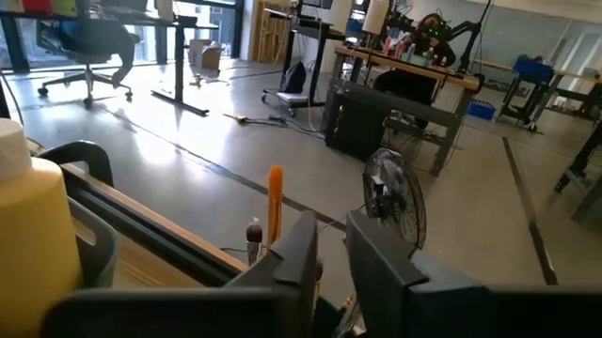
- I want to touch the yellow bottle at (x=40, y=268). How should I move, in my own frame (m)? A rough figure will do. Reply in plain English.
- 0.16 metres to the left, 0.06 metres down and 0.04 metres forward in the hand's frame.
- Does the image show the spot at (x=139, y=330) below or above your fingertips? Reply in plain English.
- In the image, the spot at (x=139, y=330) is below the fingertips.
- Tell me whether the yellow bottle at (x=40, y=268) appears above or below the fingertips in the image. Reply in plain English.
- The yellow bottle at (x=40, y=268) appears below the fingertips in the image.
